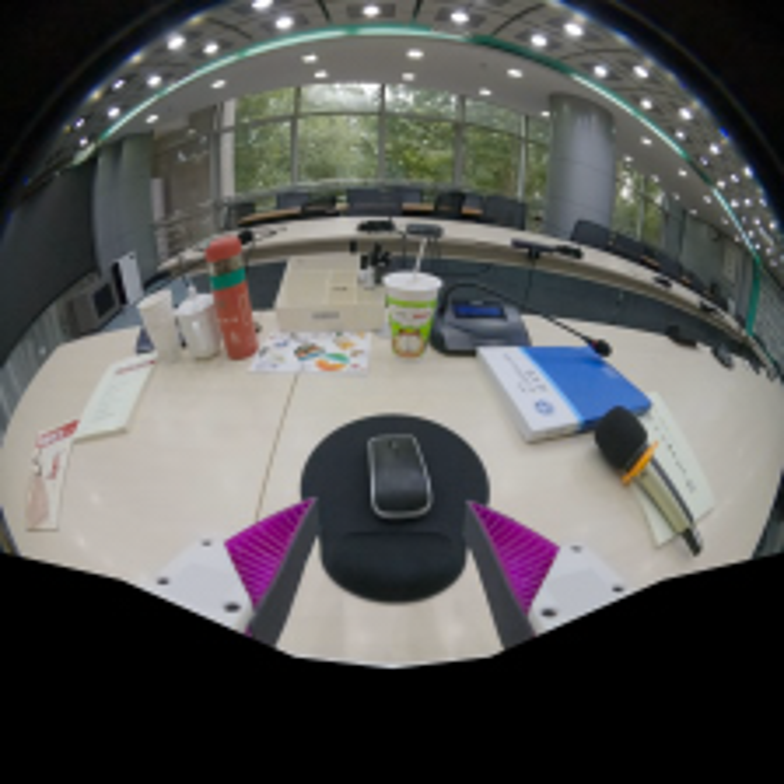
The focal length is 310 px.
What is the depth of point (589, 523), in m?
0.278
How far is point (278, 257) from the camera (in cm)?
149.6
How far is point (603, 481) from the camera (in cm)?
32.4
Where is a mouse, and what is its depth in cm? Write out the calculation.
Location: (397, 470)
Edge pixels: (373, 479), (426, 475)
Apparent span = √((426 − 373)² + (479 − 475)²) = 53 px
Actual span ≈ 5.4 cm
Distance = focal length × actual span / apparent span = 310 × 5.4 / 53 = 31.6 cm
